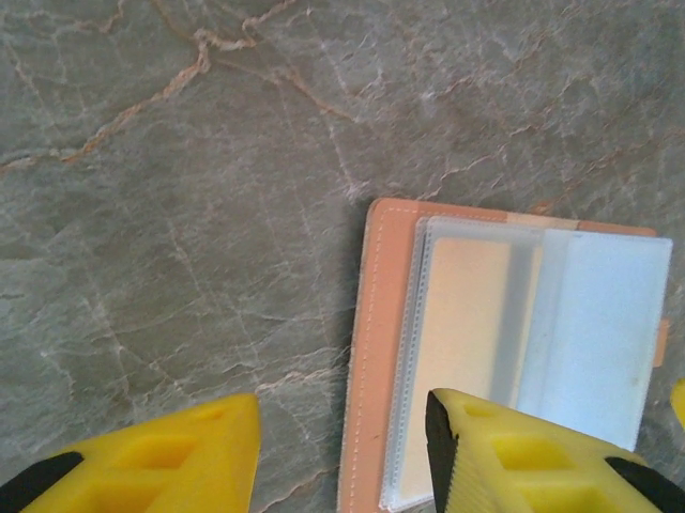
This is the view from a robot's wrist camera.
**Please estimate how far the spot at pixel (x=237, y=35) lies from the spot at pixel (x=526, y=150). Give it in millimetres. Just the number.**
109

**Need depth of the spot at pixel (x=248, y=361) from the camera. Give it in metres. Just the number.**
0.116

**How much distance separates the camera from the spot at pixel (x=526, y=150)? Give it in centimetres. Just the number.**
15.5

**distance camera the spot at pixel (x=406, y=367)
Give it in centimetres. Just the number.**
13.0

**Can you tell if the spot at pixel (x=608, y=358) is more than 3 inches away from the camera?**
yes

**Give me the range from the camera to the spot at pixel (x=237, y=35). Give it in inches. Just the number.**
4.0

